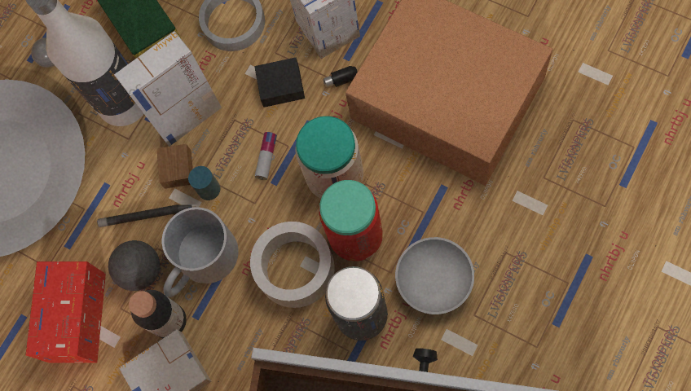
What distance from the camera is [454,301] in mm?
1178

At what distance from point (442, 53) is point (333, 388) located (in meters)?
0.454

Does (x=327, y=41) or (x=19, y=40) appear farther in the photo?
(x=19, y=40)

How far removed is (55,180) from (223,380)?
372 mm

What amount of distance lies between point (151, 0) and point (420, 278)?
1.829 ft

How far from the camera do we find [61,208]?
4.135 feet

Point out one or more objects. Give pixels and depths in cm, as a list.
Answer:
- block (174, 165): 125.6 cm
- ball (134, 265): 117.8 cm

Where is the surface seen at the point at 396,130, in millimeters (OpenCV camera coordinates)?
(68, -86, 1225)

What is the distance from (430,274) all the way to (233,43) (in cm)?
43.3

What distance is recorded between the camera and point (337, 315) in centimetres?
105.6

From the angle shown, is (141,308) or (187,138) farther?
(187,138)

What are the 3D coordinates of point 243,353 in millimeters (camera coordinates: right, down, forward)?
(-133, 206, 1197)

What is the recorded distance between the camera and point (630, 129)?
1.243 m

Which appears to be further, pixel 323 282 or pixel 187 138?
pixel 187 138

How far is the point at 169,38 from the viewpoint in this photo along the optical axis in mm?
1141

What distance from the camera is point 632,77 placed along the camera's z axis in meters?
1.265

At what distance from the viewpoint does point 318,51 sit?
1299 mm

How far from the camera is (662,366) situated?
3.760 feet
